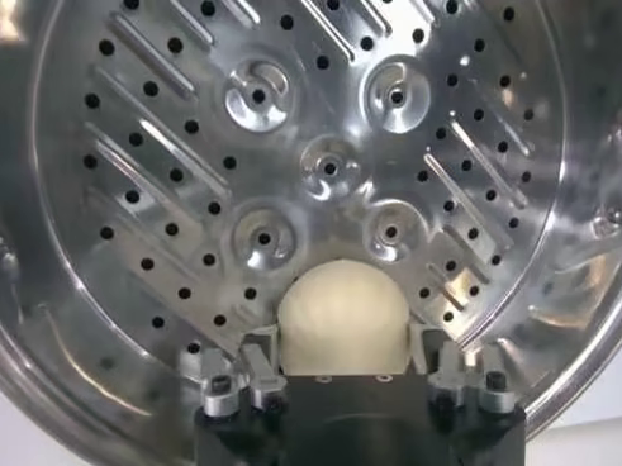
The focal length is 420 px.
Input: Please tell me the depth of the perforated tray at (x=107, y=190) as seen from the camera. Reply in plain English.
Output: The depth of the perforated tray at (x=107, y=190) is 211 millimetres.
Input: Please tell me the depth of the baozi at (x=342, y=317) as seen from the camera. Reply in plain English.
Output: The depth of the baozi at (x=342, y=317) is 230 millimetres.
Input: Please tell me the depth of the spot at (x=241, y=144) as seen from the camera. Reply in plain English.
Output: The depth of the spot at (x=241, y=144) is 217 millimetres.
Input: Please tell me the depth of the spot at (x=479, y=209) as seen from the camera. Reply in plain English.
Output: The depth of the spot at (x=479, y=209) is 242 millimetres.
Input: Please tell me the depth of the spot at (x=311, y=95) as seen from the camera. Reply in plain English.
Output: The depth of the spot at (x=311, y=95) is 216 millimetres.
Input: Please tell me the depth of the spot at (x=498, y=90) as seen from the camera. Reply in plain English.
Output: The depth of the spot at (x=498, y=90) is 228 millimetres.
